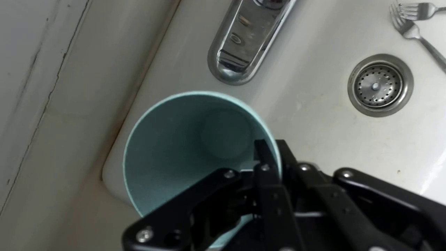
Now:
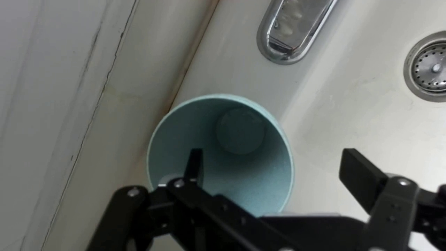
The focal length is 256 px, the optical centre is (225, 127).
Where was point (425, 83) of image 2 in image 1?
[367, 100]
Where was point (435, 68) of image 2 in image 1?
[374, 86]
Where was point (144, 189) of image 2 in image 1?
on the gripper
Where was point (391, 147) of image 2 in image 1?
[339, 158]
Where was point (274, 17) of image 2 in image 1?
[224, 40]
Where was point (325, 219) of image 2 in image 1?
on the gripper
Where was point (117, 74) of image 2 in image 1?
[60, 94]
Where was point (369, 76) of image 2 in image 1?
[318, 92]
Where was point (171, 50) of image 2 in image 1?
[121, 69]
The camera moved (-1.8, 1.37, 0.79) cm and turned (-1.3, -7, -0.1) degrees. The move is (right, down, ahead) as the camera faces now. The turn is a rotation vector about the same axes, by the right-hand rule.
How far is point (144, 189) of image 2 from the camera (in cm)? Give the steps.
Match in image 1: it moves with the camera, so can't triangulate
Estimated depth ≈ 11.1 cm
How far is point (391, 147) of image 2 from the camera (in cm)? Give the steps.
Match in image 1: (339, 158)
Lens distortion: small
Without the rotation = (339, 158) rotated by (1.3, 7, 0.1) degrees = (378, 154)
Shift in x = 378 − 391 = -13 px
Pixels from centre = 378 − 225 = 153 px
Depth = (focal length × move right − pixels from centre × move ahead) ÷ shift = (256 × (-1.8) − 153 × 0.79) ÷ (-13) = (-460.8 − 120.87) ÷ (-13) = -581.67 ÷ (-13) = 44.7 cm
